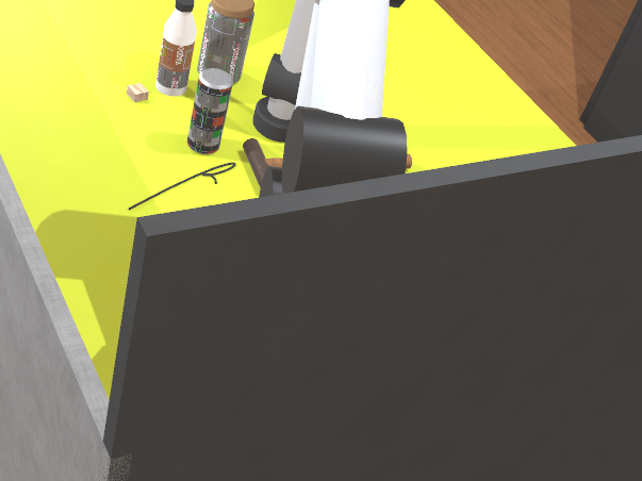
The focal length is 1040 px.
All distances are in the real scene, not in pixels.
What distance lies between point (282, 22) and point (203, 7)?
0.154 meters

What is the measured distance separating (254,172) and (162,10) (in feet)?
1.622

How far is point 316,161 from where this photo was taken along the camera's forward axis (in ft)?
3.718

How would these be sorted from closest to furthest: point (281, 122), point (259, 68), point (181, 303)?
point (181, 303), point (281, 122), point (259, 68)

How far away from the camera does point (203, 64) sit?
179.2 centimetres

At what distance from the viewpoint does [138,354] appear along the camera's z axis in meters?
0.803

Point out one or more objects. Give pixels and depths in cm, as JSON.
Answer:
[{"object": "can", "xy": [210, 111], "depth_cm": 160.2}, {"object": "block", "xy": [137, 93], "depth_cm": 171.3}, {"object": "bottle", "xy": [177, 49], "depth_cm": 169.7}, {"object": "jar", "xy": [227, 32], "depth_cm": 173.5}]

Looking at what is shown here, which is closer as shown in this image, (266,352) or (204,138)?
(266,352)

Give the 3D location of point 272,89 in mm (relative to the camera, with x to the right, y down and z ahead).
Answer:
(-79, -243, 1680)

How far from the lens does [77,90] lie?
170.8cm

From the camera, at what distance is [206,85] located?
5.167 ft

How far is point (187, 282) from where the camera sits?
771 millimetres

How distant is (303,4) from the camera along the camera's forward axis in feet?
5.333

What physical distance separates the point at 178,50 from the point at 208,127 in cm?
16.4

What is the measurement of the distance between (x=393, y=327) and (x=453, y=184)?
17.1 centimetres

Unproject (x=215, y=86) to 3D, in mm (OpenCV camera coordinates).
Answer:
(-159, -233, 1574)

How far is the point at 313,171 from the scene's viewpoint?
1.136 m

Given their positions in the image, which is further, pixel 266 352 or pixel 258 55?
pixel 258 55
